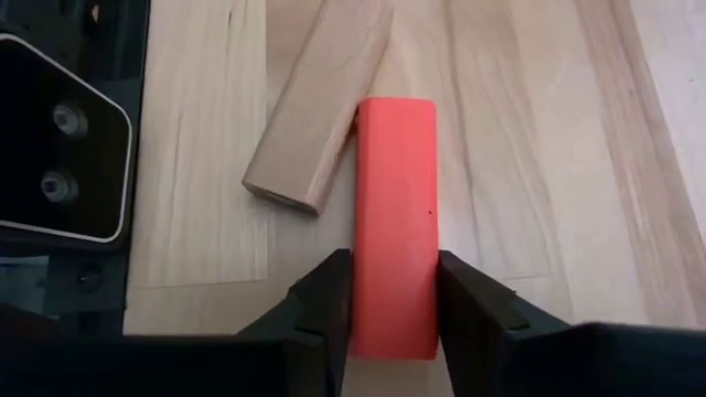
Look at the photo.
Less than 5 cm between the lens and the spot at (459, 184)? no
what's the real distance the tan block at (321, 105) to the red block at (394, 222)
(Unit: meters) ~0.039 m
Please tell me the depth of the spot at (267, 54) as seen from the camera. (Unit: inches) It's 4.8 in away.
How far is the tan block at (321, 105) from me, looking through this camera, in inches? Depth: 4.0 in.
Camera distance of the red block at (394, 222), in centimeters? Looks like 9.7 cm.
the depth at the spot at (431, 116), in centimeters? 10.4 cm.
